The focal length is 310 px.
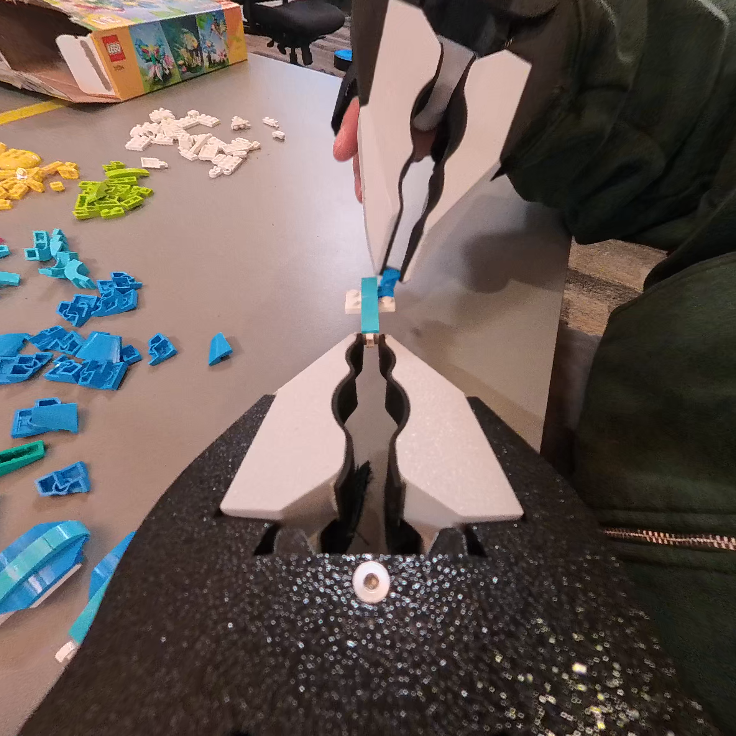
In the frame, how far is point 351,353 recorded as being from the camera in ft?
0.388

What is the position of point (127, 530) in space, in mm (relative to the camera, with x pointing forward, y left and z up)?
(135, 106, -71)

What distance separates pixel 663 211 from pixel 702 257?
0.086 metres

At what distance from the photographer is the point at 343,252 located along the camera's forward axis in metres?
0.258

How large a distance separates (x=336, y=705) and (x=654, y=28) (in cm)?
35.9

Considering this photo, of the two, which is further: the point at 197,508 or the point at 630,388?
the point at 630,388

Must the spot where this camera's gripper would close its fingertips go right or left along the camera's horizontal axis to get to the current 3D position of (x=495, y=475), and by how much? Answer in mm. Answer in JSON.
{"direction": "right", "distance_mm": 29}

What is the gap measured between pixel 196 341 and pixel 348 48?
171.39 inches

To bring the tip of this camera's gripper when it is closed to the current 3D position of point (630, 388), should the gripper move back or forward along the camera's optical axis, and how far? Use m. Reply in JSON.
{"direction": "forward", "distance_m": 0.053}

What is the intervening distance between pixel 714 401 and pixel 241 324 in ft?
0.882

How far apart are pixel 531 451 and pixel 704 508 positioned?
0.154 meters

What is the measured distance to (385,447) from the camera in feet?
0.552

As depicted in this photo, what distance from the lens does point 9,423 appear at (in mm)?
155

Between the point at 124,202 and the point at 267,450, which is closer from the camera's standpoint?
the point at 267,450

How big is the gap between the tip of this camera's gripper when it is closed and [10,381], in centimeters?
19.4

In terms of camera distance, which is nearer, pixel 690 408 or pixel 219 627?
pixel 219 627

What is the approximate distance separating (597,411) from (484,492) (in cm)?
21.6

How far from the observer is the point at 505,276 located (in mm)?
260

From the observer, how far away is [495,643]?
0.143 ft

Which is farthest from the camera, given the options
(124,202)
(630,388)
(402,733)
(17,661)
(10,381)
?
(124,202)

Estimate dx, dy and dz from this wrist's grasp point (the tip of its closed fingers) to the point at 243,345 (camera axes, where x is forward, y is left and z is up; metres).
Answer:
(0.044, 0.079, -0.001)

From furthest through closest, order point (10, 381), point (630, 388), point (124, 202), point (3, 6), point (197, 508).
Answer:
point (3, 6)
point (124, 202)
point (630, 388)
point (10, 381)
point (197, 508)

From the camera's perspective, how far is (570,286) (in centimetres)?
135.8

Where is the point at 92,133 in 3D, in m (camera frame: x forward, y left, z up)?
(0.329, 0.294, 0.250)

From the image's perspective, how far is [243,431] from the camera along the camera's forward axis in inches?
3.24

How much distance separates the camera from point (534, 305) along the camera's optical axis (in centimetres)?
24.3

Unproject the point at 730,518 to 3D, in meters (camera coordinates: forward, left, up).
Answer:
(0.143, -0.168, -0.070)
